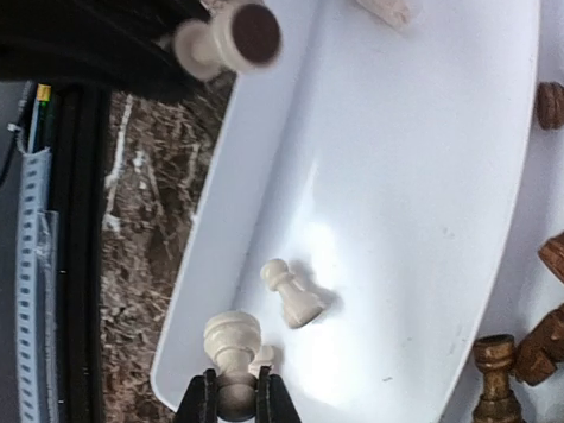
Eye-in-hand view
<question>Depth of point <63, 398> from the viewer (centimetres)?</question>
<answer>~24.0 centimetres</answer>
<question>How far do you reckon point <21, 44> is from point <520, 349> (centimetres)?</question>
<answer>~15.7 centimetres</answer>
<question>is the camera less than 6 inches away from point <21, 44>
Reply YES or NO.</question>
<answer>YES</answer>
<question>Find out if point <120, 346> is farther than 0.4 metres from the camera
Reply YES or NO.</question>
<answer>NO</answer>
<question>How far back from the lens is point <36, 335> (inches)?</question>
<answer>~10.4 inches</answer>
